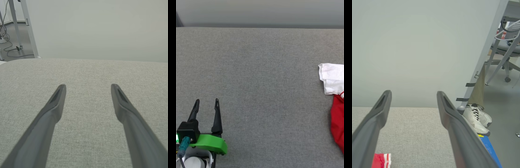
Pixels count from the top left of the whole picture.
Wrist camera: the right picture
Comparing how far pixel x=431, y=100 and the office chair at x=514, y=52 are from the camera, the farther is the office chair at x=514, y=52.
Looking through the camera, pixel x=371, y=70 is about 0.462 m away.
From pixel x=387, y=16 to the office chair at x=514, y=52 it is 1.683 m.
As for pixel x=387, y=16 and pixel x=459, y=77, the farther away is pixel x=459, y=77.
